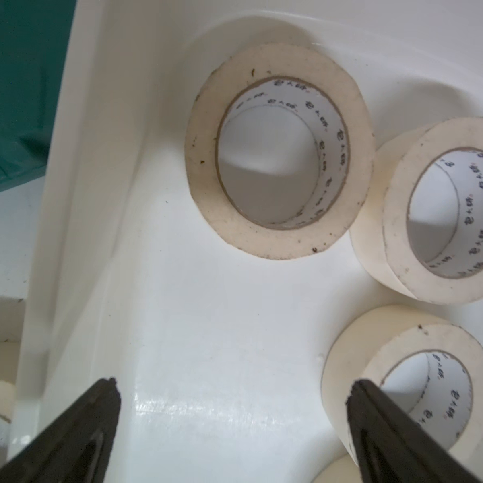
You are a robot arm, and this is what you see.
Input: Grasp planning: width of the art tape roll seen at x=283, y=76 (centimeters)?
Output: ~11.2cm
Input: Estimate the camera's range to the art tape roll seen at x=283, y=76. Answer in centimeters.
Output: ~15.3cm
